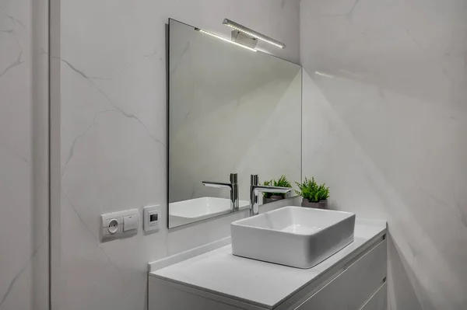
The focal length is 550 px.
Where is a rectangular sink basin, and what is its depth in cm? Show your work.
Pixel: (293, 236)
Endpoints: (232, 241), (353, 228)
Apparent size = √((353 - 232)² + (241 - 228)²) = 122 px
Physical size ≈ 43.5 cm
Distance = focal length · physical size / apparent size = 550 · 43.5 / 122 = 196.1 cm
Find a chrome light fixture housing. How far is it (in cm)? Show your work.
Pixel: (249, 35)
Endpoints: (222, 23), (285, 47)
Apparent size = √((285 - 222)² + (47 - 23)²) = 67 px
Physical size ≈ 26.5 cm
Distance = focal length · physical size / apparent size = 550 · 26.5 / 67 = 217.5 cm
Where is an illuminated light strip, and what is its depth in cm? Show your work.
Pixel: (253, 33)
Endpoints: (223, 21), (285, 47)
Apparent size = √((285 - 223)² + (47 - 21)²) = 67 px
Physical size ≈ 25.6 cm
Distance = focal length · physical size / apparent size = 550 · 25.6 / 67 = 210.1 cm
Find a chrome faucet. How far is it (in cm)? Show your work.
Pixel: (261, 189)
Endpoints: (250, 200), (289, 187)
Apparent size = √((289 - 250)² + (200 - 187)²) = 41 px
Physical size ≈ 16.9 cm
Distance = focal length · physical size / apparent size = 550 · 16.9 / 41 = 226.7 cm
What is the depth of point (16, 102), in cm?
155.6
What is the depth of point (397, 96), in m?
2.386
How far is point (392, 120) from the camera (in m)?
2.398
